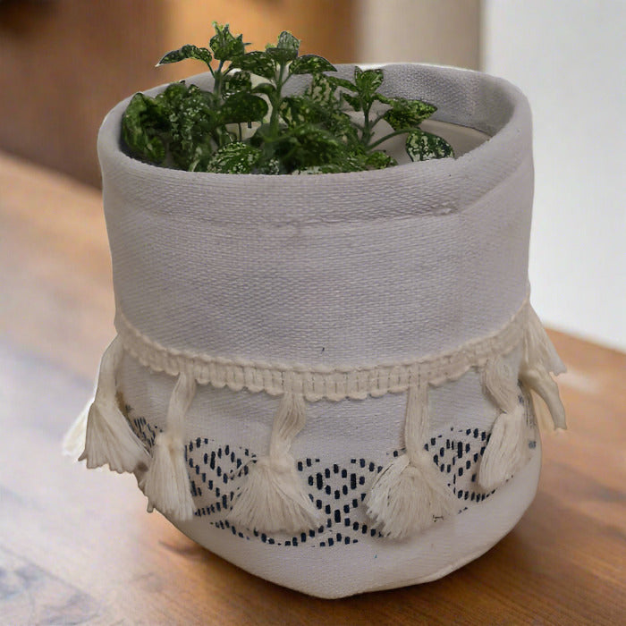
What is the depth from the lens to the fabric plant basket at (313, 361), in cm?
63.5
